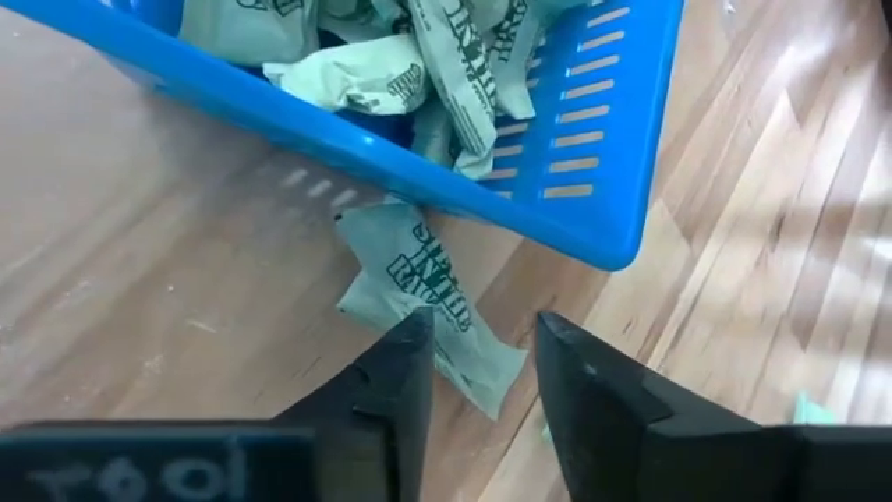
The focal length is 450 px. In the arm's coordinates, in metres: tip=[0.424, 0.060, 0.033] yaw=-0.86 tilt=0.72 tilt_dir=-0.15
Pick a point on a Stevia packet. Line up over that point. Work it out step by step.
Stevia packet: pixel (424, 285)
Going straight down, the gripper lands at: (440, 328)
Offset right in the picture ≈ -0.004 m
Offset up in the picture ≈ 0.012 m
Picture right, in the arm's axes = (cos(yaw), sin(yaw)) = (cos(-0.86), sin(-0.86)) = (0.652, -0.758)
Picture up, in the arm's axes = (-sin(yaw), cos(yaw)) = (0.758, 0.652)
Move = offset right · picture right + offset up · picture up = -0.004 · (0.652, -0.758) + 0.012 · (0.758, 0.652) = (0.006, 0.011) m
Target = tip + move = (0.424, 0.060) + (0.006, 0.011) = (0.430, 0.071) m
Distance to move = √(0.006² + 0.011²) = 0.013 m
Lined up before the move (within 0.02 m)? 0.013 < 0.02, so yes
